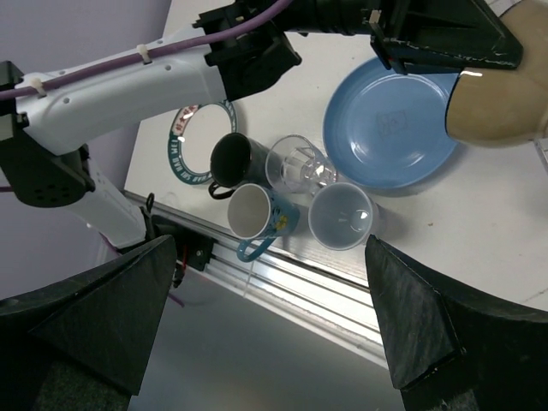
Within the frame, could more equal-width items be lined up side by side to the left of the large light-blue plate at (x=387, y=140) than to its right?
yes

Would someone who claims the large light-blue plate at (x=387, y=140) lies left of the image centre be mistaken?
yes

